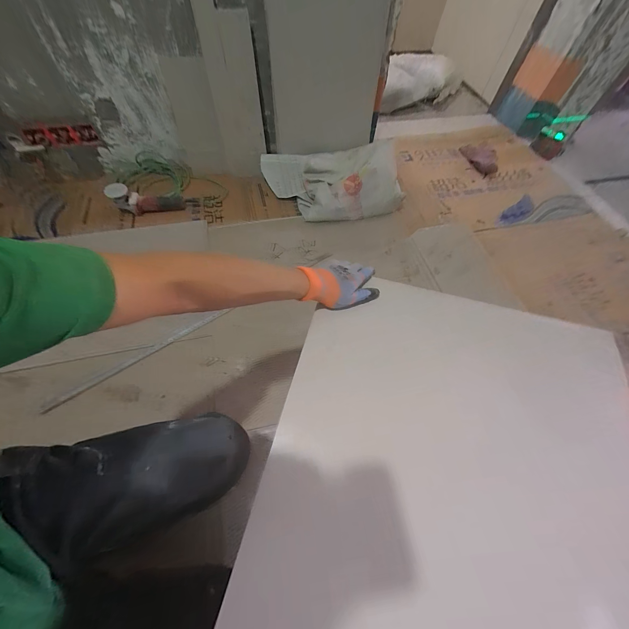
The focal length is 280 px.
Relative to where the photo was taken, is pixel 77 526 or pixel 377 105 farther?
pixel 377 105

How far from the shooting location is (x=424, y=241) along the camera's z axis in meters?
1.077

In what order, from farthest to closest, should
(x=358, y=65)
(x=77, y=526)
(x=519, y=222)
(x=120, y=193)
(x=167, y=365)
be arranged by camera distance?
(x=519, y=222)
(x=120, y=193)
(x=358, y=65)
(x=167, y=365)
(x=77, y=526)

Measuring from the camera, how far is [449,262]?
1051 millimetres

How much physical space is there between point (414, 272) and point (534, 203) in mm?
657

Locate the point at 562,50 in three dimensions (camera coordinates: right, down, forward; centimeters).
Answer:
(99.9, -106.4, 114.4)

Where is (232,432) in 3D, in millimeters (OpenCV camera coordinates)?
(-122, 176, 423)

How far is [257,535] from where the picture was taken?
36.7cm

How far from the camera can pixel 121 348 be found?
82.6 centimetres

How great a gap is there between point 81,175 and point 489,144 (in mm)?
1753

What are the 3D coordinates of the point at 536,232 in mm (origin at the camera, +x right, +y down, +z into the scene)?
(866, -321, 1106)

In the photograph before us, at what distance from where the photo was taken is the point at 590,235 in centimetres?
110.0

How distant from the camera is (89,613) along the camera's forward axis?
37.5cm

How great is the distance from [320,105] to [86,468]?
1.373 m

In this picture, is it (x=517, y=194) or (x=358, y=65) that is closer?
(x=358, y=65)

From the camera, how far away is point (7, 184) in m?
1.069

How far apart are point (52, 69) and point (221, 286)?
116.7cm

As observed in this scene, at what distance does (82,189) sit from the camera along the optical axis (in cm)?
109.8

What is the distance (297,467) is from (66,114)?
1.376 m

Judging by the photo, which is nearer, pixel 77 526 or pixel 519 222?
pixel 77 526

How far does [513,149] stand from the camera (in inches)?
51.11

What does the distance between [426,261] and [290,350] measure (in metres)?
0.608

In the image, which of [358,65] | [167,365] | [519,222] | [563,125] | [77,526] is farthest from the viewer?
[563,125]
